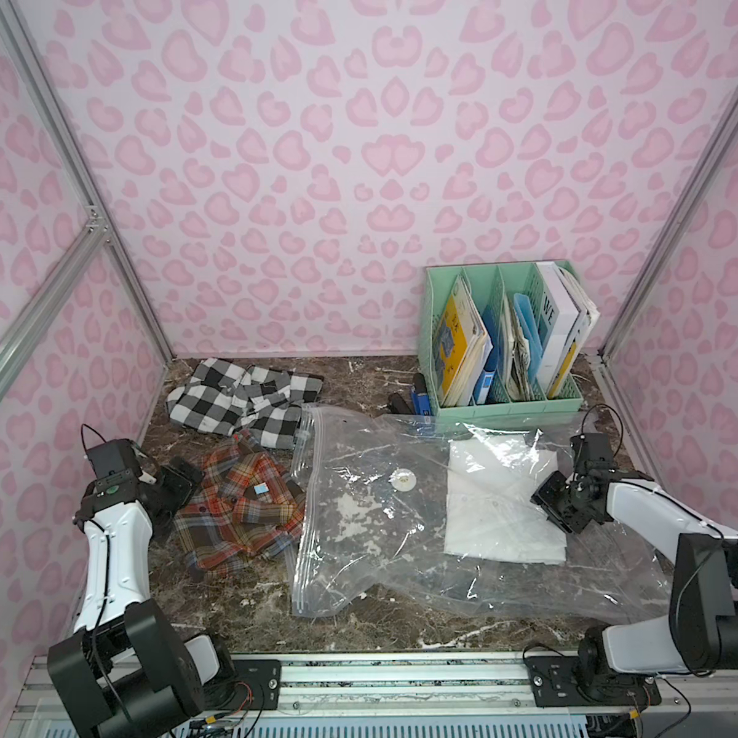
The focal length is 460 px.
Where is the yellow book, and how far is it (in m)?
(463, 344), 0.956 m
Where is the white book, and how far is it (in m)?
(558, 349), 1.011 m
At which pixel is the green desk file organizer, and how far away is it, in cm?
(492, 339), 90.3 cm
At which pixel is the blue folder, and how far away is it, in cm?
(527, 324), 94.6 cm
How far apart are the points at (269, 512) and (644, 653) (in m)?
0.637
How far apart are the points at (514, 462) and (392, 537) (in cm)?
29.9
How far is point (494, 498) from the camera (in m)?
0.940
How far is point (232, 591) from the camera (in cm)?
85.1
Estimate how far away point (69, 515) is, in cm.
88.4
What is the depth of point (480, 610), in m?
0.823
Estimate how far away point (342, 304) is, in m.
1.157
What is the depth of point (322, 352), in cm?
126.5
